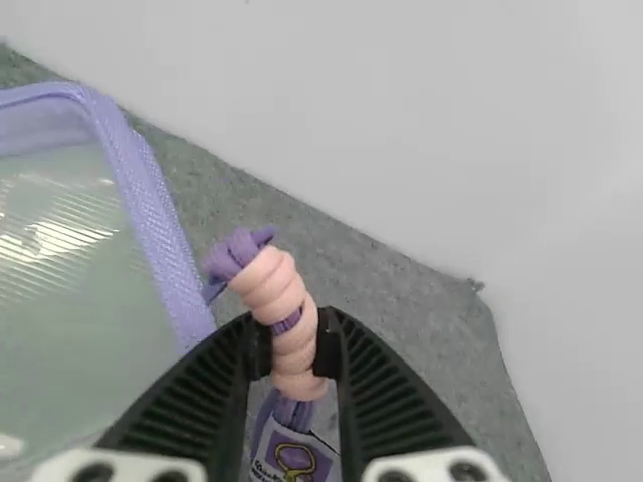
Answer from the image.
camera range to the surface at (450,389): 40.5 centimeters
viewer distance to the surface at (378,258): 47.5 centimeters
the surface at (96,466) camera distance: 7.0 centimeters
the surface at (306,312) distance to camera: 11.7 centimeters
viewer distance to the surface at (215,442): 8.4 centimeters
